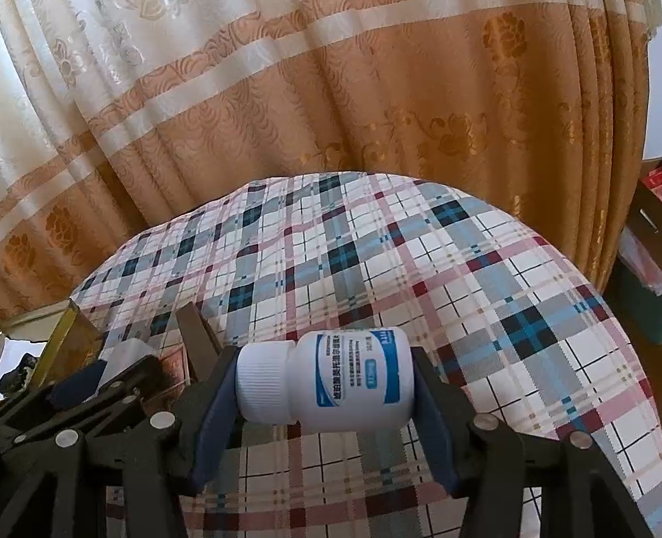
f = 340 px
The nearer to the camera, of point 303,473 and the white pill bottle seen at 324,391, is the white pill bottle seen at 324,391.
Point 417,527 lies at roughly 101 mm from the camera.
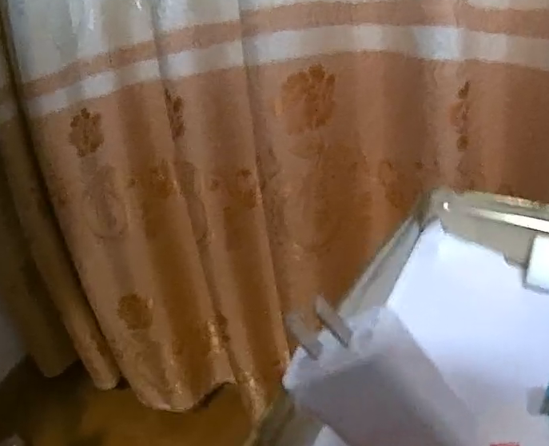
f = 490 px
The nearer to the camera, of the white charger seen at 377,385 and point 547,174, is the white charger seen at 377,385.
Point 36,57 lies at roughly 720 mm from the camera.
